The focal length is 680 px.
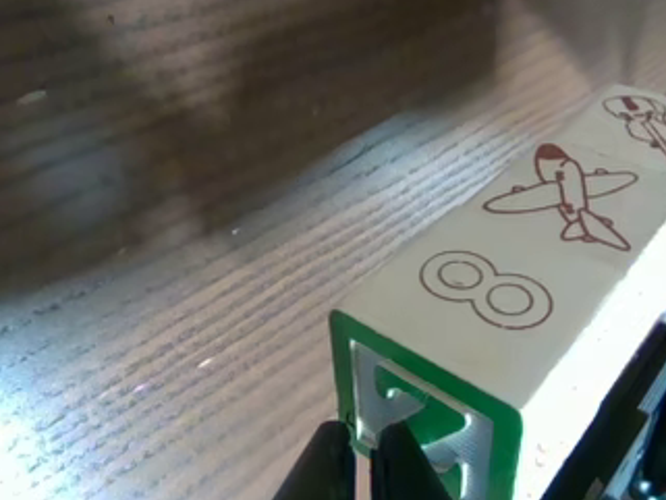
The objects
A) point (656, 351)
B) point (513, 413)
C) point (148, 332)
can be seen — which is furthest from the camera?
point (656, 351)

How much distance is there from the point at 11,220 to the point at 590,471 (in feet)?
1.33

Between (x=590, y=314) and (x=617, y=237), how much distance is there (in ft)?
0.06

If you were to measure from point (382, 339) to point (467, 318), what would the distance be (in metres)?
0.01

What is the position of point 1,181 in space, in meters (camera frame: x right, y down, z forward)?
(-0.040, -0.008, 0.082)

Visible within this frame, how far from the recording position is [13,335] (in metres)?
0.09

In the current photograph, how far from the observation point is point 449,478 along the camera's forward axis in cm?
9.5

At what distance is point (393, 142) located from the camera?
143mm

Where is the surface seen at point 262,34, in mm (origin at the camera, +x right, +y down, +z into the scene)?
(-11, -34, 104)

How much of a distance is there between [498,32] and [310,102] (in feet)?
0.22

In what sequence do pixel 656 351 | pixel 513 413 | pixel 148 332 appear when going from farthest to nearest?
pixel 656 351 > pixel 148 332 > pixel 513 413

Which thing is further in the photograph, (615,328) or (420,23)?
(420,23)

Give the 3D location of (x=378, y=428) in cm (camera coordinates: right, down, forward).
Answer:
(0.7, 2.6, 9.9)

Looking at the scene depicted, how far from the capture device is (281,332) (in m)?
0.14

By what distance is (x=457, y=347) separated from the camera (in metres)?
0.09

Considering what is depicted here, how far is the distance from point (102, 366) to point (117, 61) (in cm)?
4.6

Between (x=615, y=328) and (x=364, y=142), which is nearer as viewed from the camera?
(x=615, y=328)

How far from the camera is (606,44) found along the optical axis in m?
0.22

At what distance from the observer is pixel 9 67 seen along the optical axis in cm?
7.7

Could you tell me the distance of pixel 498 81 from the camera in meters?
0.17

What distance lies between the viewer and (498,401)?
0.08 metres
